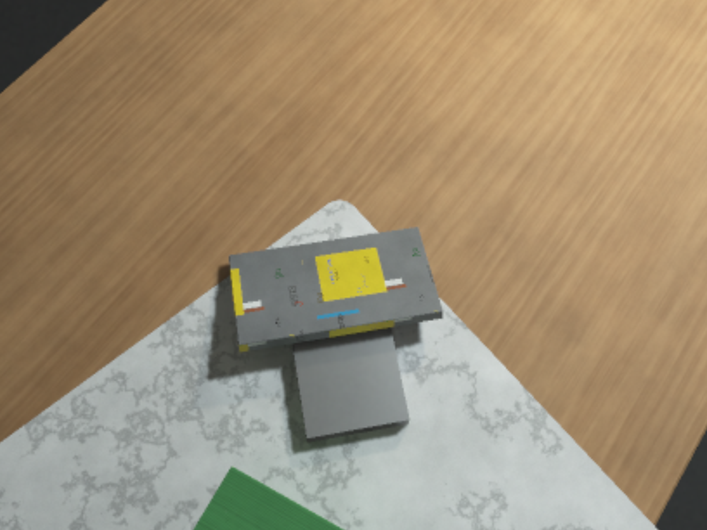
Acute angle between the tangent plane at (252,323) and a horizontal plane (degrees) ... 14 deg
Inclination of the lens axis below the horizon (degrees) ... 66 deg
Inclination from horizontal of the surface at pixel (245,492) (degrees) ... 0 deg
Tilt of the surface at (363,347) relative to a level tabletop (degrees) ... 0 deg
